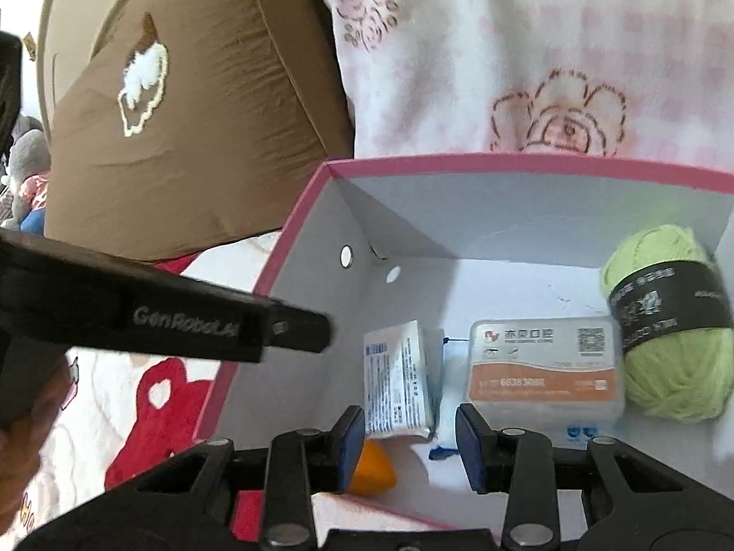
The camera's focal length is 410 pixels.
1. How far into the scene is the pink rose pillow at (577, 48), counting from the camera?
20.1 cm.
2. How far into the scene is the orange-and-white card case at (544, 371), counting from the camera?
21.2 cm.
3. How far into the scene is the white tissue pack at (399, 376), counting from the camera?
27.0 cm.
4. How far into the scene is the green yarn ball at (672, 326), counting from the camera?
18.7 cm.
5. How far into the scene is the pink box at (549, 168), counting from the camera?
22.4 cm.
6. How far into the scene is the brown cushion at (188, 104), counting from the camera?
31.7 cm.
